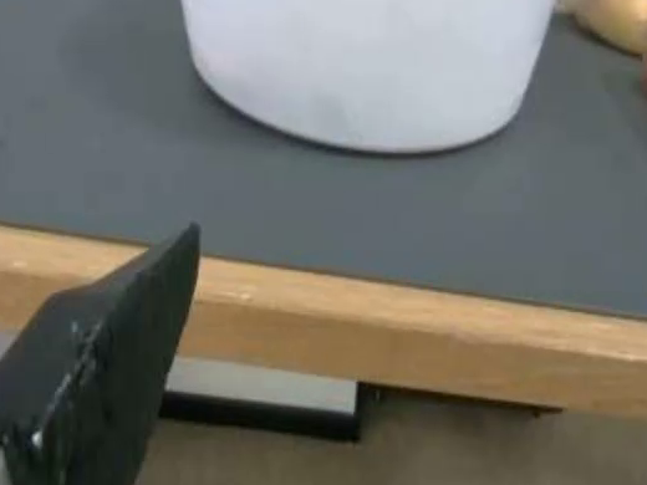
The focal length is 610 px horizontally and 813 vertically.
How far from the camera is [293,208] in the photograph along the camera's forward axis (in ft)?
0.837

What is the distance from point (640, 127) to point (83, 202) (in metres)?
0.291

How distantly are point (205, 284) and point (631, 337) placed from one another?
15.8cm

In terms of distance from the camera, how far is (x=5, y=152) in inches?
10.46

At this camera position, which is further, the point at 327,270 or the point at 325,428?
the point at 325,428

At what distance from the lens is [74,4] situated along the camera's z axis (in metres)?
0.383

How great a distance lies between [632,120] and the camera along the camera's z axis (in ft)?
1.118

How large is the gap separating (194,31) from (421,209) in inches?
5.16

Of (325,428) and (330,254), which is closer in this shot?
(330,254)

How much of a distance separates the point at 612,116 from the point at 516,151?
8.2 cm

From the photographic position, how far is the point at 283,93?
27.7 centimetres

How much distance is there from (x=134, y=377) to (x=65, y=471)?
2.1 cm

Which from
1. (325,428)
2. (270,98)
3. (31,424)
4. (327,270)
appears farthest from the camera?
(325,428)

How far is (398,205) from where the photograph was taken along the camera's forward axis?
26.2cm

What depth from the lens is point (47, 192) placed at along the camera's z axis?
0.822ft

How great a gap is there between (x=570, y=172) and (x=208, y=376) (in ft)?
3.140

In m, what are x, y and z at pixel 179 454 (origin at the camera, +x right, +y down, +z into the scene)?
(-0.261, 0.292, 1.136)

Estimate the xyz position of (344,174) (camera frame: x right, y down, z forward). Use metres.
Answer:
(0.010, -0.023, 0.276)

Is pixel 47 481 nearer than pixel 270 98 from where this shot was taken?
Yes

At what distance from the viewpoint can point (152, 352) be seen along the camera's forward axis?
10.9 centimetres

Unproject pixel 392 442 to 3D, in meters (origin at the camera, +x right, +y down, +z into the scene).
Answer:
(0.136, 0.288, 1.156)

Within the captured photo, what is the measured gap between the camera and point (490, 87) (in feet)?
0.934

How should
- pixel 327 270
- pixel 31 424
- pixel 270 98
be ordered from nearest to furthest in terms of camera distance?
pixel 31 424
pixel 327 270
pixel 270 98
